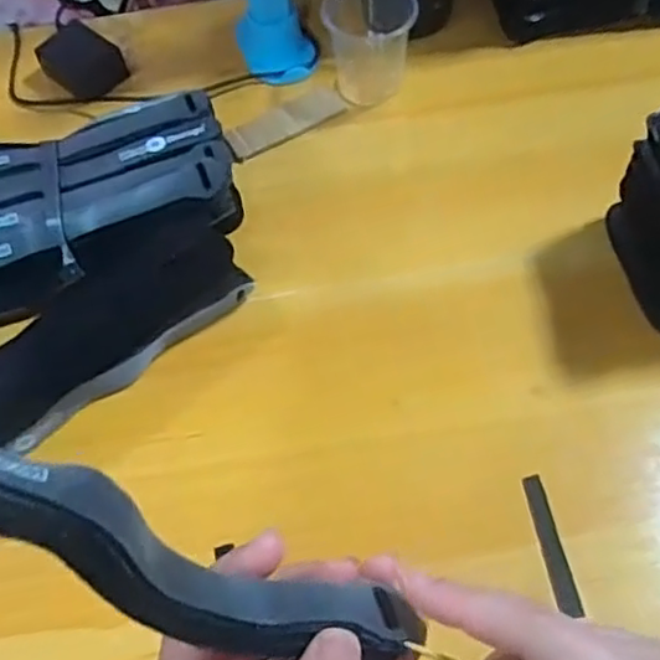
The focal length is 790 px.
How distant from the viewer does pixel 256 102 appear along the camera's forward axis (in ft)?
1.960

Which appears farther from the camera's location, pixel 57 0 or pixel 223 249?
pixel 57 0

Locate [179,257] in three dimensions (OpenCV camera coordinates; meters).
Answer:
(-0.092, -0.044, 0.481)

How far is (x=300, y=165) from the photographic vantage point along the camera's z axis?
0.552 metres

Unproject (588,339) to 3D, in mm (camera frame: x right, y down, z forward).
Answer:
(152, 5, 470)

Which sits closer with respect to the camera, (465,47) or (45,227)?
(45,227)

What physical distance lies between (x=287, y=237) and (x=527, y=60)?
0.253m

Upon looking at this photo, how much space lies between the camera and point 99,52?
621 mm

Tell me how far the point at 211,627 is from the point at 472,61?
1.649 feet

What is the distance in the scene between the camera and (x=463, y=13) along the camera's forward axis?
0.658 m

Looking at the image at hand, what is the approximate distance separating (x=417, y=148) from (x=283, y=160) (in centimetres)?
9.7

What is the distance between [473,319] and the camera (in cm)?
46.6

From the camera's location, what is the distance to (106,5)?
2.320 feet

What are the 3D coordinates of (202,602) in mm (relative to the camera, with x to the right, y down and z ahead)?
(-38, 82, 238)

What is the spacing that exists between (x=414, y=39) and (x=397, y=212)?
7.59 inches

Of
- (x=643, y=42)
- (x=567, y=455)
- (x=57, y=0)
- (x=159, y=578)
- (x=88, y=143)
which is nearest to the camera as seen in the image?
(x=159, y=578)

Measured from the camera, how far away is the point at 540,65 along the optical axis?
0.608 metres

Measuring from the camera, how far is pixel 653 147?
0.436m

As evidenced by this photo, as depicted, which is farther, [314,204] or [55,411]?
[314,204]

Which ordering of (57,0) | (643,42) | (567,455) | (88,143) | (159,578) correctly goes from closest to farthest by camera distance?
1. (159,578)
2. (567,455)
3. (88,143)
4. (643,42)
5. (57,0)

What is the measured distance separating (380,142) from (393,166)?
0.025m

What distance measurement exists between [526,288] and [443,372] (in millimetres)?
82

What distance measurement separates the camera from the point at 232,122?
58.2 cm
